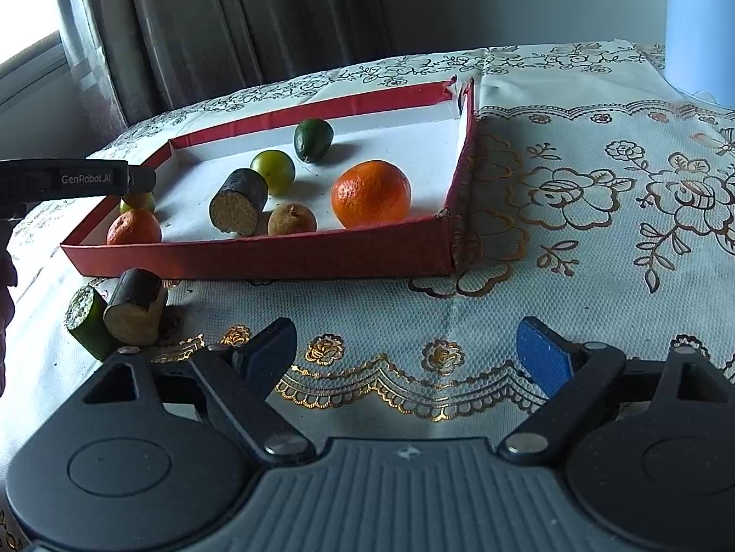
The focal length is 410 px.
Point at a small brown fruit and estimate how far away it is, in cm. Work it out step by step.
Pixel: (290, 218)
Edge pixels: (268, 220), (314, 216)
Apparent span = √((314 - 268)² + (220 - 216)²) = 46 px
Real span ≈ 2.6 cm
Distance from the camera = focal length × real span / apparent span = 410 × 2.6 / 46 = 23.2 cm
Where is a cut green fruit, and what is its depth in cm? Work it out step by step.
Pixel: (315, 133)
Edge pixels: (294, 140), (331, 140)
Apparent span = 331 - 294 = 37 px
Real span ≈ 3.0 cm
Distance from the camera = focal length × real span / apparent span = 410 × 3.0 / 37 = 33.2 cm
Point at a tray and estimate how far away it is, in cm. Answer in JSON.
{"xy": [421, 128], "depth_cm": 33.1}
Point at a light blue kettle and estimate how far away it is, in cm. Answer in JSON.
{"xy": [732, 44], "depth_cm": 25.7}
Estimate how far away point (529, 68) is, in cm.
42.8
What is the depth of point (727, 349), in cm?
12.5
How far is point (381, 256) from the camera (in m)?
0.191
